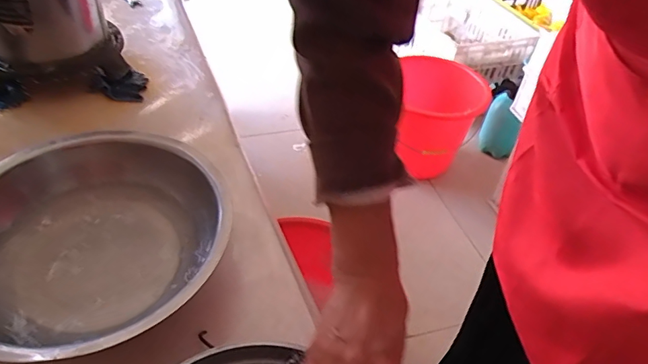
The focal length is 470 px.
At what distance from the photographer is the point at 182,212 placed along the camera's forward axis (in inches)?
23.35

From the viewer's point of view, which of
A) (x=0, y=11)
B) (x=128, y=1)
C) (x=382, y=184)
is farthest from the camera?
(x=128, y=1)

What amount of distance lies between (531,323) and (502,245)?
0.331 feet

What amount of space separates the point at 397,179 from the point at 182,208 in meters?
0.320

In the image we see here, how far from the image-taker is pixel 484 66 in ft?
5.215

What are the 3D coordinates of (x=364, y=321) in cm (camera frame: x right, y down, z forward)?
(3.0, 10.7, 36.2)

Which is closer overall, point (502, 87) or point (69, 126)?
point (69, 126)

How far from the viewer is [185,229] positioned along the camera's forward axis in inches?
22.89

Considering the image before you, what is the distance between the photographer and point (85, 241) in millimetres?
551

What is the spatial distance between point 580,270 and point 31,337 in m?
0.566

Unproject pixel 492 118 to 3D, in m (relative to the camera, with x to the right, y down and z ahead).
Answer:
(0.538, -0.204, 1.526)

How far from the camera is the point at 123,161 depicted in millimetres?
593

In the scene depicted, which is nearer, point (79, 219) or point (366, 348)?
point (366, 348)

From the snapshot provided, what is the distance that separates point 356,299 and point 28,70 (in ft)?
2.420

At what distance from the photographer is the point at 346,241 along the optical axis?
38.5 centimetres

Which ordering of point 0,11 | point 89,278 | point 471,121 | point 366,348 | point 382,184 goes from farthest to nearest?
point 471,121, point 0,11, point 89,278, point 382,184, point 366,348

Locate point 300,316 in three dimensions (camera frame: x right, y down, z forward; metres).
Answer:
(-0.035, 0.197, 0.688)

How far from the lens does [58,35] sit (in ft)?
2.626

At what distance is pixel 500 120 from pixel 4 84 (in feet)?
4.418

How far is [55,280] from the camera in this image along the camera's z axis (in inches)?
20.42

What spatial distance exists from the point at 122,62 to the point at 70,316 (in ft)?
1.842

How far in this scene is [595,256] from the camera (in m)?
0.481

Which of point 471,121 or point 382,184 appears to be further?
point 471,121
